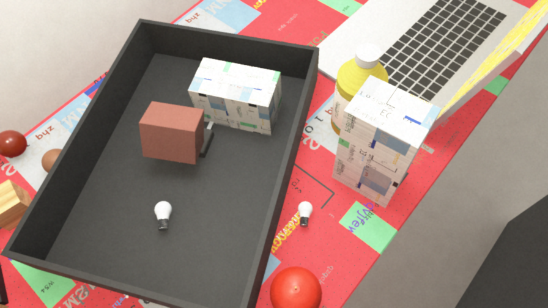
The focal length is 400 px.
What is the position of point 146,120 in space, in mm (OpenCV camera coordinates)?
(-167, -44, 519)

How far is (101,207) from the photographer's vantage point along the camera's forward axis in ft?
1.866

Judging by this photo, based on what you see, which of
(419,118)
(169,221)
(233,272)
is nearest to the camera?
(419,118)

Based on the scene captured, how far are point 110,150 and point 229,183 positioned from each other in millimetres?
198

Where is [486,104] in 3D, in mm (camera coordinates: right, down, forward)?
(335, -79, 625)

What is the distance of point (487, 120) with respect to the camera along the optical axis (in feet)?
5.534

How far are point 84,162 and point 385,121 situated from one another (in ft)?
1.397

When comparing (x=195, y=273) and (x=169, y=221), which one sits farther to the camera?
(x=169, y=221)

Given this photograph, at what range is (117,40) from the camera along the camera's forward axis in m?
0.910

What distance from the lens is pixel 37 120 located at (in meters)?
0.870

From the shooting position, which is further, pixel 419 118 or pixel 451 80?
pixel 451 80

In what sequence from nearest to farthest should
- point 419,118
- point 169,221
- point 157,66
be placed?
1. point 419,118
2. point 169,221
3. point 157,66

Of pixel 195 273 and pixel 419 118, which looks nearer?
pixel 419 118

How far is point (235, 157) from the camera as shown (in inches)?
23.51

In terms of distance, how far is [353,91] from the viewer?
1.674ft

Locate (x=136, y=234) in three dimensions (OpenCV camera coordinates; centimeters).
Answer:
(-18.9, 11.2, 54.6)

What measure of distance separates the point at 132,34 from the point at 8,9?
0.256 m

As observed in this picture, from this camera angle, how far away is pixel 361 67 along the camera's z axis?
49.0cm

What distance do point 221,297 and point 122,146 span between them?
0.927ft

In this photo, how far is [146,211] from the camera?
1.846 feet

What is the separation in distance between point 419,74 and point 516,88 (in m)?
1.404

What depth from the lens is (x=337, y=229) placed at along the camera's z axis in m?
0.539

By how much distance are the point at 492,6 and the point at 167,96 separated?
0.595 meters
